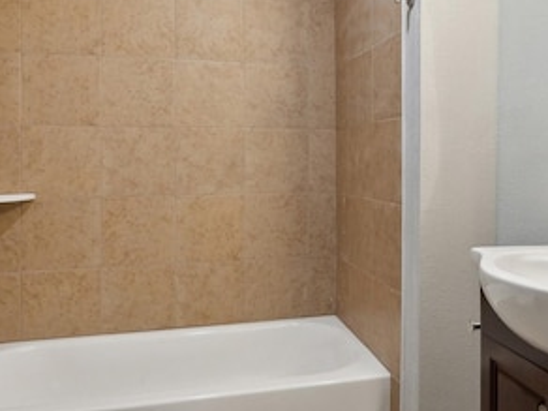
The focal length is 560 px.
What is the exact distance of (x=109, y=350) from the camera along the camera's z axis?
2560 mm

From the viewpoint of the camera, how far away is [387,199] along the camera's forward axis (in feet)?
6.77

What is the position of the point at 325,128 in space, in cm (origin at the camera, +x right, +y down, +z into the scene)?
(26, -38, 272)

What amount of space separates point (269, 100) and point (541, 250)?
5.18ft

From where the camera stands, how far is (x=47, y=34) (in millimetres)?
2495

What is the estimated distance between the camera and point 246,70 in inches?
104

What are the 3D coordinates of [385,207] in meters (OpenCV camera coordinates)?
(0.43, 0.00, 2.09)

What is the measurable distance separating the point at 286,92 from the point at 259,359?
124 cm

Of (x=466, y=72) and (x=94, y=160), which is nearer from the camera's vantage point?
(x=466, y=72)

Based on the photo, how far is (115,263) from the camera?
8.63 feet

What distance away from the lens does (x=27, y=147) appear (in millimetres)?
2534

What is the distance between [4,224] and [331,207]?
4.65ft

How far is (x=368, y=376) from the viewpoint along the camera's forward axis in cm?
208

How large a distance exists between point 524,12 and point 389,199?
0.79 metres

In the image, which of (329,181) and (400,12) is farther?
(329,181)

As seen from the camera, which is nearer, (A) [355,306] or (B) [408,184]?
(B) [408,184]

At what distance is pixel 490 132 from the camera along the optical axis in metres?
1.84

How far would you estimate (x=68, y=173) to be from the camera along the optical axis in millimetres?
2565

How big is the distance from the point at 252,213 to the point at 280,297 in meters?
0.43

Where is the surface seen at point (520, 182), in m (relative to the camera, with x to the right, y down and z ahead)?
(0.80, -0.07, 1.73)

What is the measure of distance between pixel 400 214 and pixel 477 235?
0.27m
